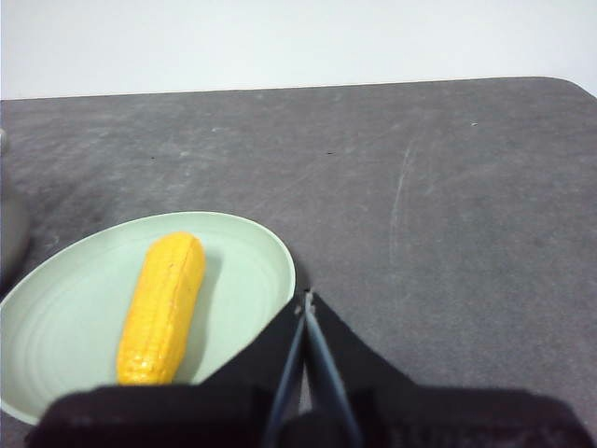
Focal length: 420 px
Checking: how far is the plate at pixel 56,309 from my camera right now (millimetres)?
303 mm.
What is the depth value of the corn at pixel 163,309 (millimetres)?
251 mm.
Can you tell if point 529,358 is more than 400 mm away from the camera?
No.
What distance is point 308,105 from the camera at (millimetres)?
665 mm.
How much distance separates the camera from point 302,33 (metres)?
0.700 m.
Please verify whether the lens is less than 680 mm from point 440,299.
Yes.
